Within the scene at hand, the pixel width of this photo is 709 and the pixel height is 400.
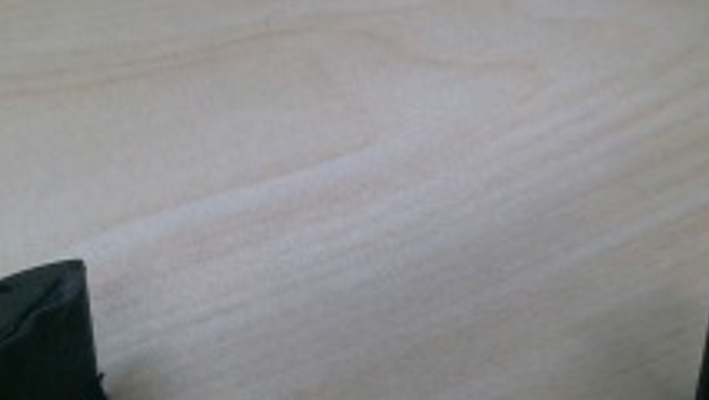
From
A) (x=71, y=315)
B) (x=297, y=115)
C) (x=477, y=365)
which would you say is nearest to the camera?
(x=71, y=315)

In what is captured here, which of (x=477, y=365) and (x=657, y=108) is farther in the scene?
(x=657, y=108)

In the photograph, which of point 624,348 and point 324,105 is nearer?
point 624,348

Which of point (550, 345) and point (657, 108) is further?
point (657, 108)

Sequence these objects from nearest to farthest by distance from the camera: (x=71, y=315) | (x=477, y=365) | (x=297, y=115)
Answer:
(x=71, y=315)
(x=477, y=365)
(x=297, y=115)

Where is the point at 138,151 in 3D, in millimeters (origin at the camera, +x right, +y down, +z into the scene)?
(-37, -8, 123)

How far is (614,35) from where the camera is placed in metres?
0.140

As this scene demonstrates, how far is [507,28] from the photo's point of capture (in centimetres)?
14.0

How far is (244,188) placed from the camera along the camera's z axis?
0.121 meters

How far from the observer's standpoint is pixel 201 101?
0.424ft

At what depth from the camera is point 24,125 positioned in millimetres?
125

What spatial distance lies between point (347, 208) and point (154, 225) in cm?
3.2

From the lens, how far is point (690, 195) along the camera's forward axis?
0.405 feet

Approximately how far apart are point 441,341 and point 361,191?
0.029 m

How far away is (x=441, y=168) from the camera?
0.408ft

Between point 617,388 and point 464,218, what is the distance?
35 millimetres

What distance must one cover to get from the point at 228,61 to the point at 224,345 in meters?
0.054

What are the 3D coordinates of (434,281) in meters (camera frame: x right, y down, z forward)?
(0.012, 0.013, 0.114)

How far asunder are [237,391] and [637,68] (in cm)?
9.2

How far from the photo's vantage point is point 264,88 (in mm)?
131

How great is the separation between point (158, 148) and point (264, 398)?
0.048m

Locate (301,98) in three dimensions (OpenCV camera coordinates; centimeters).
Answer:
(-1.0, -1.8, 13.0)

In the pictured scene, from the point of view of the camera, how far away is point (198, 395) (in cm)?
10.3
